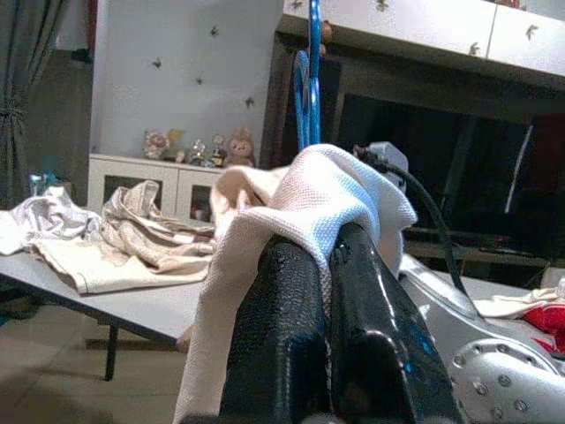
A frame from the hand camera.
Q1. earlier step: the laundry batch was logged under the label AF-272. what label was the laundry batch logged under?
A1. the laundry batch was logged under AF-272.

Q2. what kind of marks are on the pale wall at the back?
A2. small dark bird-like shapes

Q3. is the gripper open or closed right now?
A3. the gripper looks closed, with its two black fingers together.

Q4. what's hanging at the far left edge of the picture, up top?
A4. that's a dark grey curtain.

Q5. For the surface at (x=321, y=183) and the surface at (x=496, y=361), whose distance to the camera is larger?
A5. The surface at (x=496, y=361)

